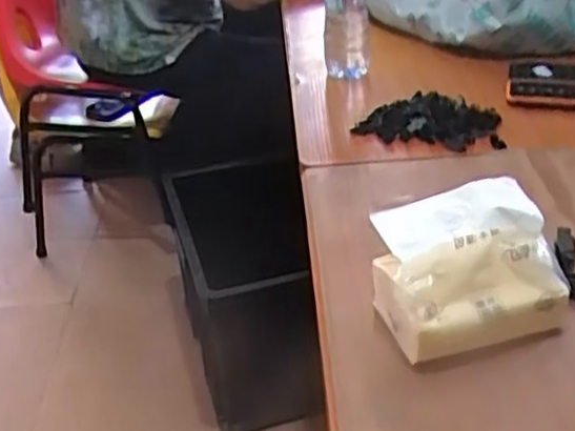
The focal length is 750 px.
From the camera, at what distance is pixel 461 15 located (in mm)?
1369

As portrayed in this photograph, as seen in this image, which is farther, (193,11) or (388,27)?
(193,11)

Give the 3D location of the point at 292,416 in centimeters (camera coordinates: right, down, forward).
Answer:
(0.9, 35.4, 131.9)

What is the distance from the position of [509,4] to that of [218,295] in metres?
0.665

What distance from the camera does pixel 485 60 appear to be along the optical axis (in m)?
1.211

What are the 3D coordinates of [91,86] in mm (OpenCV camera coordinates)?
(-416, -274, 1618)

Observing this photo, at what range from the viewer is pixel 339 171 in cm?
89.9

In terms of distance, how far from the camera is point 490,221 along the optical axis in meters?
0.605

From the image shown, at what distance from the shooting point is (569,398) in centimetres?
54.5

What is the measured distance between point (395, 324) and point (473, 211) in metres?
0.117

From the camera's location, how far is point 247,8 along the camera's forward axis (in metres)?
1.611

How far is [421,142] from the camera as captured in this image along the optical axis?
93.5cm

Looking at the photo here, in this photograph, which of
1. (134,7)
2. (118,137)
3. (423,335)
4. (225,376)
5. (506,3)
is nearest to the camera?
(423,335)

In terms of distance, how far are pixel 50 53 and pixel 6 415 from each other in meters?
0.772

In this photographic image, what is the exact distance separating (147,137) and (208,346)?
60.1 centimetres

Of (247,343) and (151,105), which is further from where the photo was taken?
(151,105)

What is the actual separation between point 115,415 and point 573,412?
1.173m

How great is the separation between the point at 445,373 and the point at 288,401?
780mm

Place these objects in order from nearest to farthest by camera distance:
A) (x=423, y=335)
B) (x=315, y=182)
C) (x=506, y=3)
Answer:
(x=423, y=335) < (x=315, y=182) < (x=506, y=3)

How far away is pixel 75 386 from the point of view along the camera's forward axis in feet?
5.244

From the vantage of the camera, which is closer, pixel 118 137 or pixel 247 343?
pixel 247 343

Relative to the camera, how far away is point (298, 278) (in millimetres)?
1207

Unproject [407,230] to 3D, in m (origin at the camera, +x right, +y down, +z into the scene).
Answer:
(0.099, 0.013, 0.614)
